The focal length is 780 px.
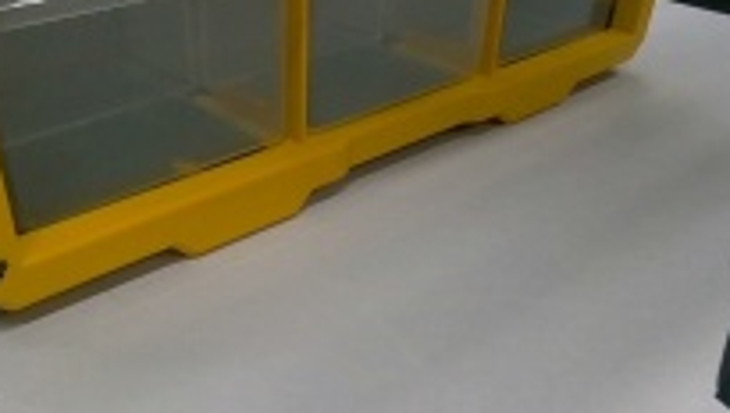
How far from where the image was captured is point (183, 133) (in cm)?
26.9

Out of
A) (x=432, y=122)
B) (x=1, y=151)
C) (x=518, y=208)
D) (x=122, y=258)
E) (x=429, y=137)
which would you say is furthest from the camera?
(x=429, y=137)

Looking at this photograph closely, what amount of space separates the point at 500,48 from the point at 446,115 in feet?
0.170

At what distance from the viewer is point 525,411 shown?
0.219m

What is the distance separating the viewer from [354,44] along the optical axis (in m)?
0.315

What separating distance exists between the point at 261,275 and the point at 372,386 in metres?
0.067

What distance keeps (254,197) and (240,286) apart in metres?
0.039

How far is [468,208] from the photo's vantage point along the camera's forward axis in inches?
12.74

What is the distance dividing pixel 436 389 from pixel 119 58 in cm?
13.9

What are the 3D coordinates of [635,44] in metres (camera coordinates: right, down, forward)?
(0.153, -0.091, 0.466)

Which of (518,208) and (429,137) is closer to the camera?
(518,208)

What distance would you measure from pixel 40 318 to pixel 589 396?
17.1 cm

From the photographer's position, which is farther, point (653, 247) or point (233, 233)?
point (653, 247)

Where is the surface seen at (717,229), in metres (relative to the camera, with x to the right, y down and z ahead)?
(0.140, 0.010, 0.321)

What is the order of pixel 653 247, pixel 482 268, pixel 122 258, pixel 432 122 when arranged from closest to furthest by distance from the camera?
pixel 122 258
pixel 482 268
pixel 653 247
pixel 432 122

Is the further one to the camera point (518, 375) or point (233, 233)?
point (233, 233)

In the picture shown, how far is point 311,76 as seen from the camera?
0.992 ft

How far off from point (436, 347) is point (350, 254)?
5.9 centimetres

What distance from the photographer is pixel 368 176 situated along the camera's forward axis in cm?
34.3

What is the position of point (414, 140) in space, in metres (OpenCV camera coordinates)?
(0.021, -0.028, 0.353)

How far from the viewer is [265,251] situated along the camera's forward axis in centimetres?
28.4

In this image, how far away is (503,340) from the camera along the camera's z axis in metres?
0.249

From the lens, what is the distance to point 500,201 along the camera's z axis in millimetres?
332
